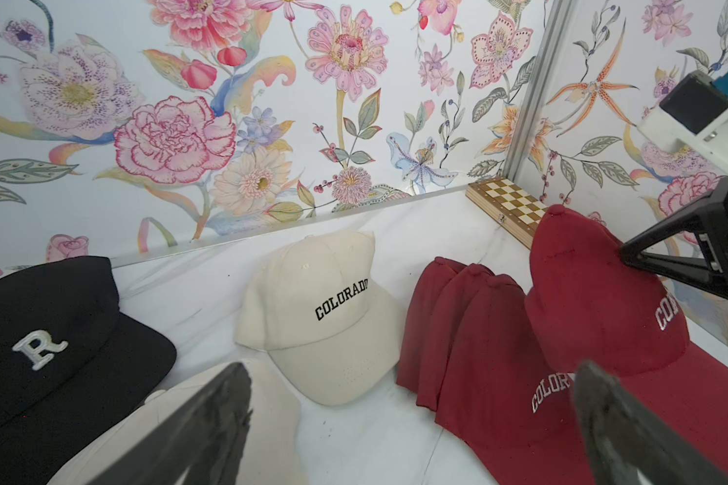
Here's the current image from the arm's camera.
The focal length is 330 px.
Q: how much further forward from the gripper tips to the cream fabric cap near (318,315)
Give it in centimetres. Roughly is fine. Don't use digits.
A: twenty-four centimetres
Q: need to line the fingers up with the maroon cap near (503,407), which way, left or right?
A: right
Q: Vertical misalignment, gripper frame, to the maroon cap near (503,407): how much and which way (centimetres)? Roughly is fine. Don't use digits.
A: twenty-five centimetres down
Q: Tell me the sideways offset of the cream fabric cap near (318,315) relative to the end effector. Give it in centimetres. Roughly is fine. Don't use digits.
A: twelve centimetres left
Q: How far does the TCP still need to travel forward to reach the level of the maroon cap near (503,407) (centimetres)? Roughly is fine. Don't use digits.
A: fifteen centimetres
